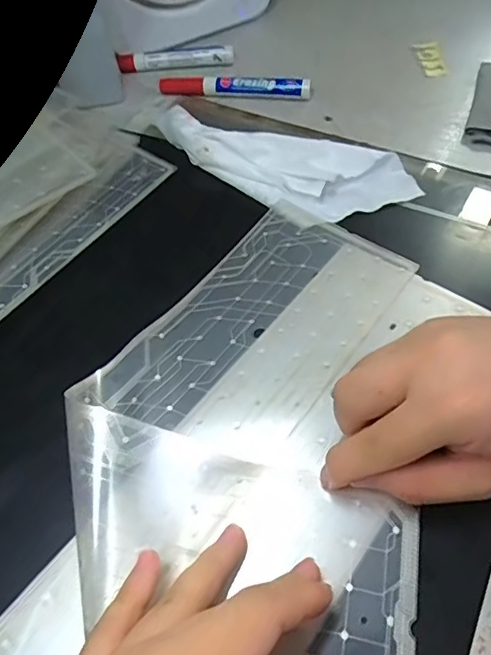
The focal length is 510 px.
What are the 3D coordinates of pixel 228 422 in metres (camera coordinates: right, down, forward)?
(-0.009, 0.052, 0.281)

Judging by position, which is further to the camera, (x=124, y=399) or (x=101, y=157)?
(x=101, y=157)

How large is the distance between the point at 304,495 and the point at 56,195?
0.807ft

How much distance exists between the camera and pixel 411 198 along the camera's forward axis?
1.243 feet

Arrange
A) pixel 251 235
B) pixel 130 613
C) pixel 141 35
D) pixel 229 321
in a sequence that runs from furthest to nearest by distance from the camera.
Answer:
pixel 141 35, pixel 251 235, pixel 229 321, pixel 130 613

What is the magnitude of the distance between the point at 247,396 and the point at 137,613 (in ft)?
0.398

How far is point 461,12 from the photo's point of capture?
0.569 m

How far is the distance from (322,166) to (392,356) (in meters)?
0.209

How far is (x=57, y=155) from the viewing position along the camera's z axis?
0.354 meters

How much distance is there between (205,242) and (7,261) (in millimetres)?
136

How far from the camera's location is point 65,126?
379mm

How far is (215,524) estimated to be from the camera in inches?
9.83

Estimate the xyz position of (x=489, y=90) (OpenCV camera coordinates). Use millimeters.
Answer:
(210, -204, 442)

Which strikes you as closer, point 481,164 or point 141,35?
point 481,164

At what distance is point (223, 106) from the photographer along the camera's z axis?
475 mm

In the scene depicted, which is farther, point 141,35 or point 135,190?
point 141,35

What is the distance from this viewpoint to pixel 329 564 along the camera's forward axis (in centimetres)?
23.5

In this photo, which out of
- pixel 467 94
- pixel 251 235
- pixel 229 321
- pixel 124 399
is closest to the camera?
pixel 124 399

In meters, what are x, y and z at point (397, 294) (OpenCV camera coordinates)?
(0.095, -0.020, 0.321)

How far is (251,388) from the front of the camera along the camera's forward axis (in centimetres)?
29.4

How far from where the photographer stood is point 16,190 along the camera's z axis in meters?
0.333

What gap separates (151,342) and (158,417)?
5.1 cm

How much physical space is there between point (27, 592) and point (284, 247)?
0.250 metres
